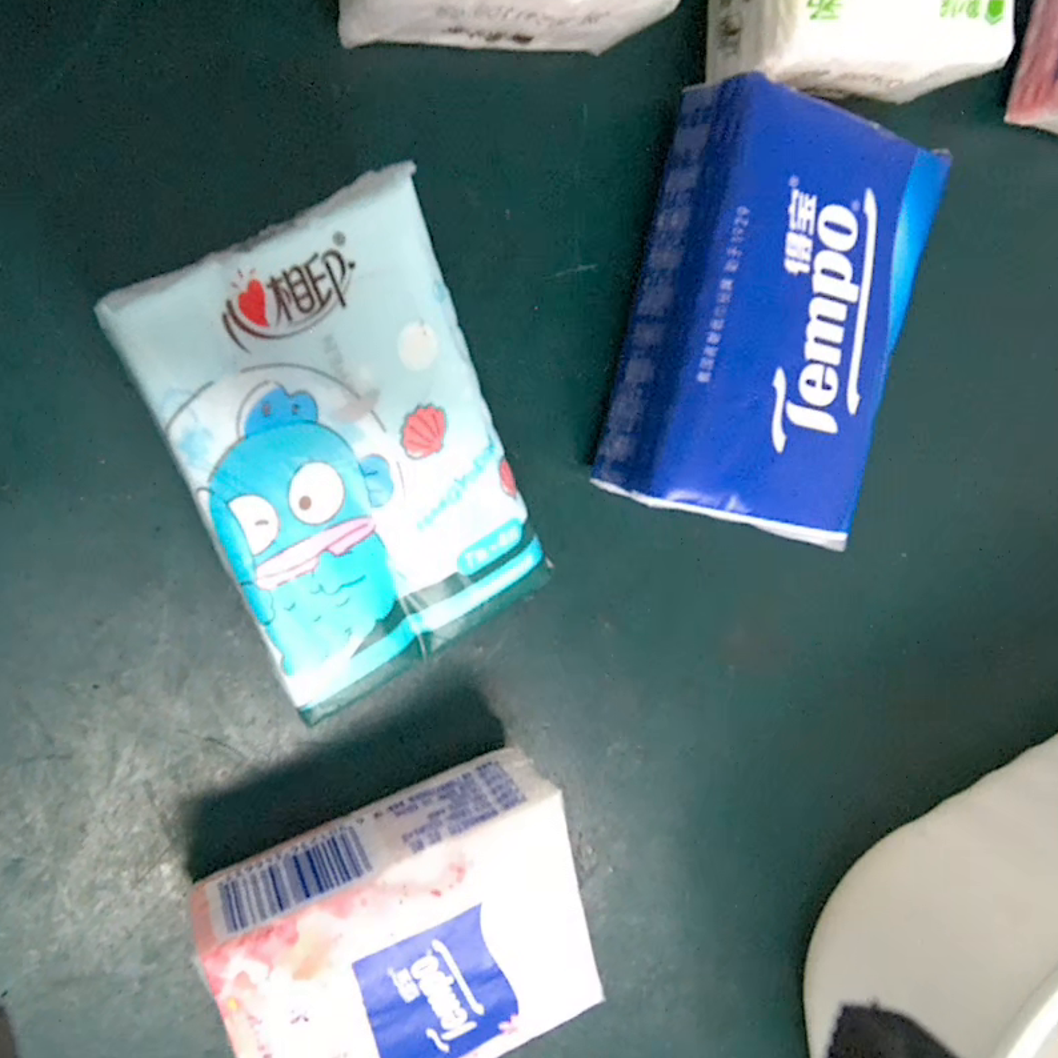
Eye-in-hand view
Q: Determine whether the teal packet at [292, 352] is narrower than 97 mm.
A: Yep
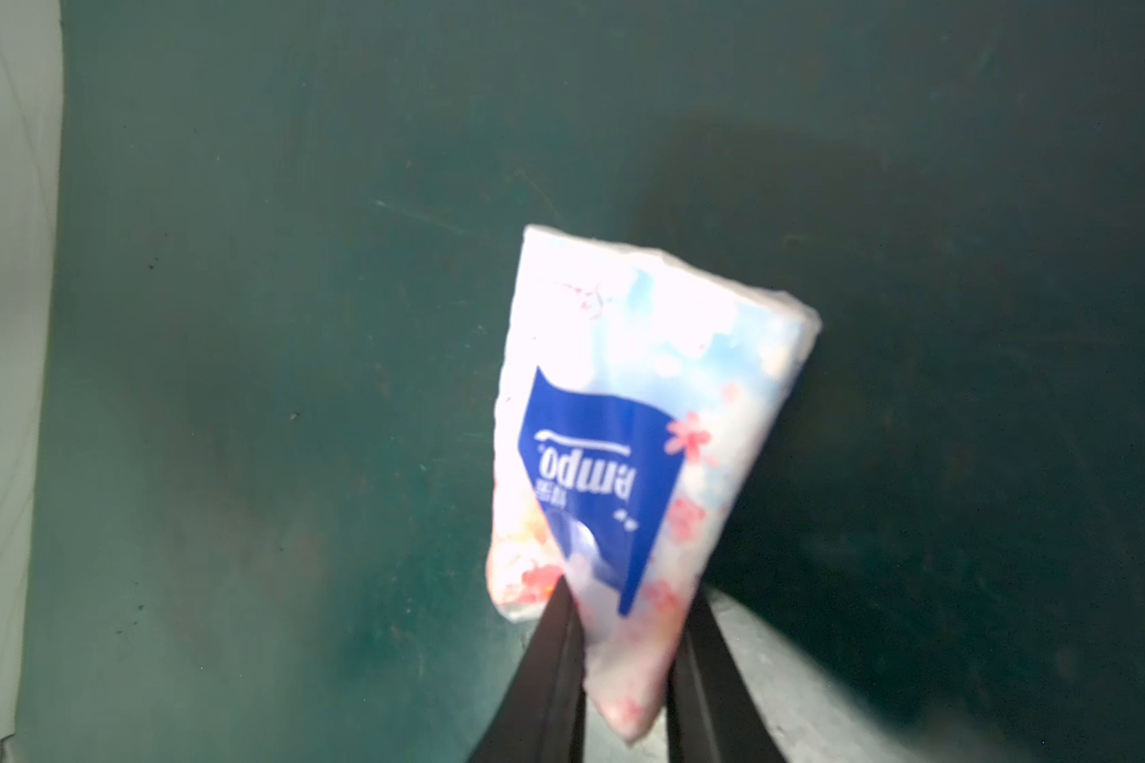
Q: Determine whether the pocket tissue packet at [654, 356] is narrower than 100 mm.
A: Yep
